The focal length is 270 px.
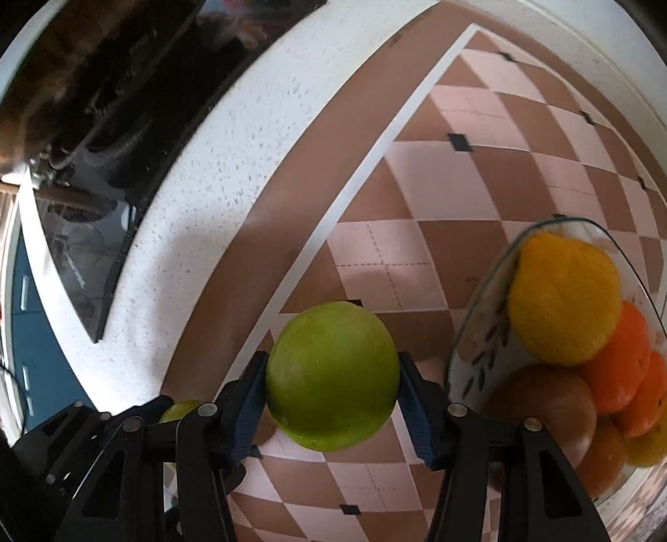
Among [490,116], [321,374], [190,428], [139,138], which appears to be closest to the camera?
[190,428]

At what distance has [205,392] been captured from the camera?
163 millimetres

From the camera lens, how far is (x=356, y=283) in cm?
14.9

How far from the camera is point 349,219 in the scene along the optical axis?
151mm

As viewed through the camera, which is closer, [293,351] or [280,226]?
[293,351]

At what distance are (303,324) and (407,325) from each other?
0.226ft

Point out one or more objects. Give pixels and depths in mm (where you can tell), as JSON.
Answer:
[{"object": "brownish-red fruit", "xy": [547, 411], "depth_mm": 69}, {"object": "glass plate", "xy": [473, 354]}, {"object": "yellow lemon", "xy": [565, 300]}]

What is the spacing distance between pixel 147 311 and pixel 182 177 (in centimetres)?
10.8

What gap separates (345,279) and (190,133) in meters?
0.169

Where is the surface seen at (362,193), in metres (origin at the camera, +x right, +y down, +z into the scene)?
(0.016, -0.045, 0.151)

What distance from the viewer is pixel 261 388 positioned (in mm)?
95

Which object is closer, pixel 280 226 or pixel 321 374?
pixel 321 374

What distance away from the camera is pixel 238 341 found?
0.524 feet

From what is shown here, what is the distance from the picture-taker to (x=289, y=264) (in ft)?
0.512

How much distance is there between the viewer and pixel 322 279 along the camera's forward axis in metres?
0.152

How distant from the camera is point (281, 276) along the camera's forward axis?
15.6cm

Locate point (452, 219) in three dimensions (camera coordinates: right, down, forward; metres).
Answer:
(0.068, -0.030, 0.141)

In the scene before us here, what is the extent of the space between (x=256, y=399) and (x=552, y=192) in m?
0.206
